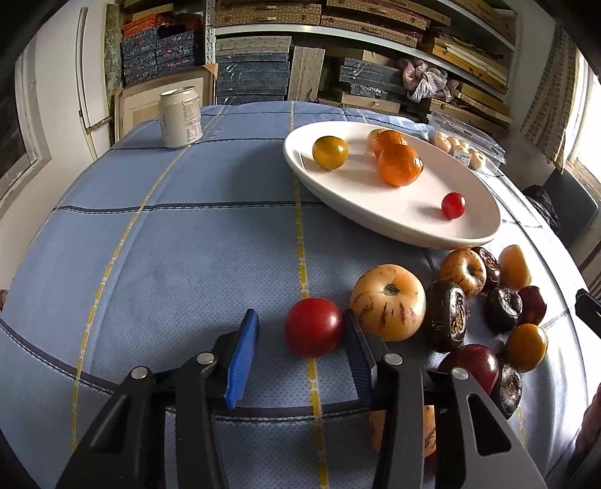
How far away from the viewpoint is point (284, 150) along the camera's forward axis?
7.87 inches

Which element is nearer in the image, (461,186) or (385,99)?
(461,186)

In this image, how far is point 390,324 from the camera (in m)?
0.10

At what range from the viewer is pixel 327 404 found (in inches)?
4.04

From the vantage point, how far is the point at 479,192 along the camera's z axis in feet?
0.73

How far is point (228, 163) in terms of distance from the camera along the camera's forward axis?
248 mm

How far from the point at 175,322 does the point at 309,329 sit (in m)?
0.08

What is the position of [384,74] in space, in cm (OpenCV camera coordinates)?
(45.3, -99.4, 91.5)

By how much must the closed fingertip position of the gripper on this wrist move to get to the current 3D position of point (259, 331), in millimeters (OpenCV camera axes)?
(-24, 8, -4)

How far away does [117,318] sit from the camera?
0.382 ft

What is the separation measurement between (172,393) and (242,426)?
50 mm

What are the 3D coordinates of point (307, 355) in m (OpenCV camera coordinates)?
(0.003, 0.049, 0.108)

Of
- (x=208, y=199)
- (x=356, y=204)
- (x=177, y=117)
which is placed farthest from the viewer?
(x=177, y=117)

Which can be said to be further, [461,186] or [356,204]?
[461,186]

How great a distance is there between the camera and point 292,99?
106.3cm

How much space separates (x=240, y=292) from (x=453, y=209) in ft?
0.69

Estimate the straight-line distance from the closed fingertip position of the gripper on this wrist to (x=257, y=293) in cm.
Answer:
3.3

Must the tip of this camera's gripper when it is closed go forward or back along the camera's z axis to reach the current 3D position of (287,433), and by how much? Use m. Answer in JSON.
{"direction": "back", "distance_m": 0.040}

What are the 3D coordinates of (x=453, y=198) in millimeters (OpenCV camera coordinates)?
(153, -58, 192)

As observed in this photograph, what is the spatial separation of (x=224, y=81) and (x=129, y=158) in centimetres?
104.1

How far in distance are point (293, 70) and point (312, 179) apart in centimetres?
119.9

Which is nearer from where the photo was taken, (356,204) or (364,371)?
(364,371)

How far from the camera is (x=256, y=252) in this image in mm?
164

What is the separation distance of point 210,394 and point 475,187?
0.33 m

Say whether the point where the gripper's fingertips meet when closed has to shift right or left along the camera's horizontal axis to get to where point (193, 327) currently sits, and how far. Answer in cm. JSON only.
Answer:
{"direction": "left", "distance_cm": 6.5}

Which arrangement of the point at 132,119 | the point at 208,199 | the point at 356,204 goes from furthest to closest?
the point at 132,119, the point at 208,199, the point at 356,204

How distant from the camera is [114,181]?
0.703 ft
